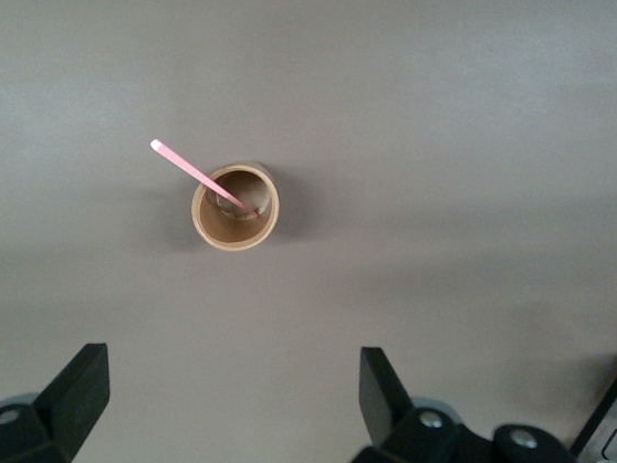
Question: If the gripper moves 0.1 m in the direction it points, is it still short of the tan cup, or not? True or false?
Answer: True

Question: If the gripper moves 0.3 m in the direction it points, is it still short of the pale-pink chopstick, or not? True or false?
Answer: False

Question: How big is the sideways gap from the hand to the pale-pink chopstick, and which way?
Answer: Left: 0.037 m

